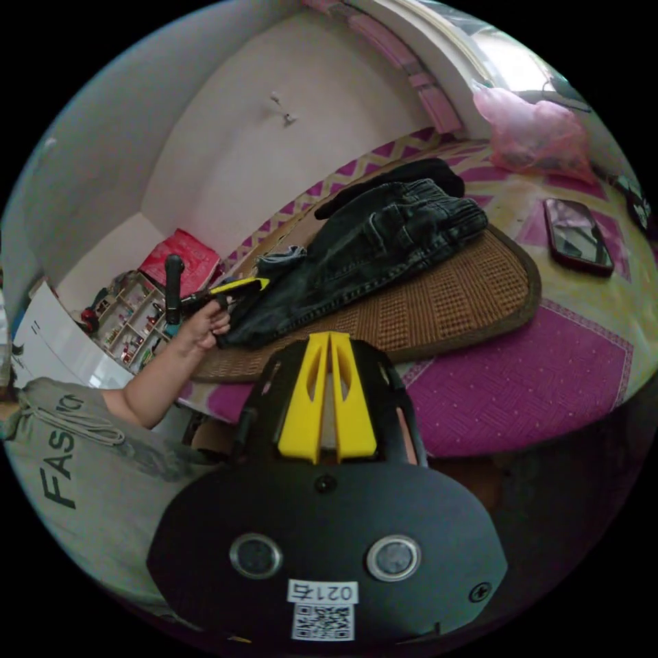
> does the camera sit more than 50 centimeters from the gathered waistband
Yes or no? Answer "not visible" if you can't see it.
no
